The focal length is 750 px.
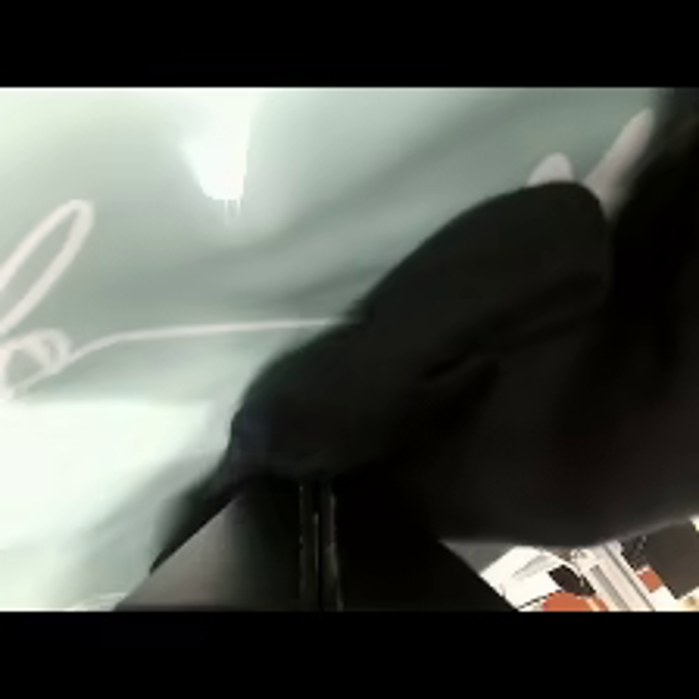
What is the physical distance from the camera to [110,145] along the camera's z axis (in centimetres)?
8.9

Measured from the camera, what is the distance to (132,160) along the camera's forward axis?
0.09m
